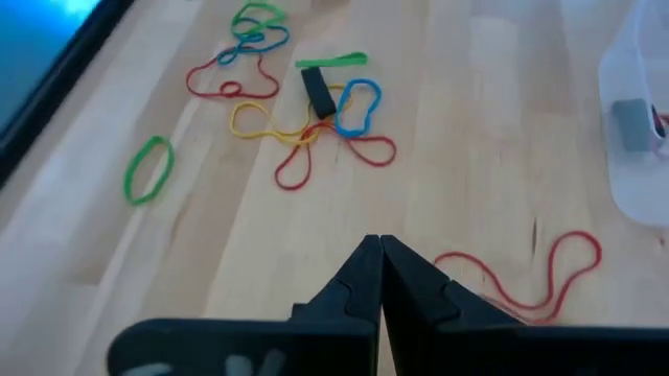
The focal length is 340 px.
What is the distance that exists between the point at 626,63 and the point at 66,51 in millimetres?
586

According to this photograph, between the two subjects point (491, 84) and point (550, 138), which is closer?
point (550, 138)

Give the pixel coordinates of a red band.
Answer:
(532,306)

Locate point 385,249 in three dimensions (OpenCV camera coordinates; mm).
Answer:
(13, 16, 93)

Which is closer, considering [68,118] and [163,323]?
[163,323]

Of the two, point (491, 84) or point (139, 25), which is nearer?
point (491, 84)

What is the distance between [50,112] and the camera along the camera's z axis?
35.2cm

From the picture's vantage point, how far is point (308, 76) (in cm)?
32.5

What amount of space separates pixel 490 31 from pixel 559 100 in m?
0.11

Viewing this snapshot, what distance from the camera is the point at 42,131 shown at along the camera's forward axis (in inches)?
13.52

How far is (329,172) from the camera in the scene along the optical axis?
0.29m

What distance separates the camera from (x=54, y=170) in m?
0.32

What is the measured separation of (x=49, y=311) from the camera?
0.846 feet

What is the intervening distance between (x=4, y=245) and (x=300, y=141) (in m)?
0.27

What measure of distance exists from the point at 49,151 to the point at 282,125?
0.766 feet

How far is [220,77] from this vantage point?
0.36 meters

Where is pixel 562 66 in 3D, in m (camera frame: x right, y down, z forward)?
(0.221, -0.123, 0.328)

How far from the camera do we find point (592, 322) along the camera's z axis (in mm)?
224
